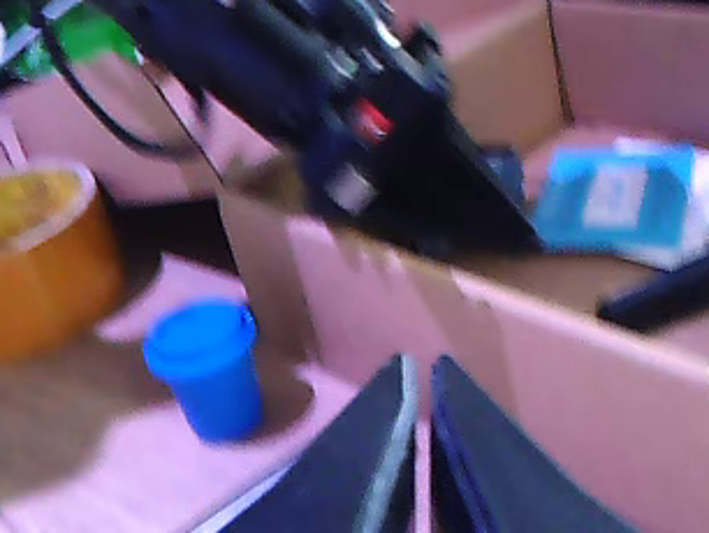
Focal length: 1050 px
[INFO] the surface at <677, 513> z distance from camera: 285 millimeters
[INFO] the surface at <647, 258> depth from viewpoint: 400 millimeters
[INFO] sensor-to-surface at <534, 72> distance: 487 millimeters
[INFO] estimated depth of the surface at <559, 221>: 434 millimeters
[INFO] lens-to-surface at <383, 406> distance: 116 millimeters
